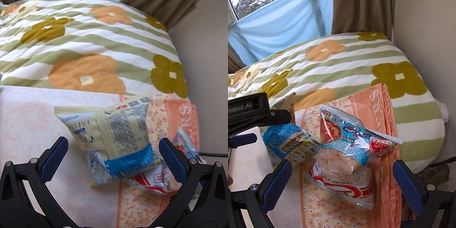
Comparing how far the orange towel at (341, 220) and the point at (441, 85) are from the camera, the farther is the point at (441, 85).
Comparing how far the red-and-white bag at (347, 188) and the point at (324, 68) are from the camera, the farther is the point at (324, 68).
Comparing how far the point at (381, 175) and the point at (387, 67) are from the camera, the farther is the point at (387, 67).
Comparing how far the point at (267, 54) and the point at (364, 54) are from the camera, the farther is the point at (267, 54).
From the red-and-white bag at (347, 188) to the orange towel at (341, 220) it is 6.9 cm.
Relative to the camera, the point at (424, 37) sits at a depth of 54.6 cm.
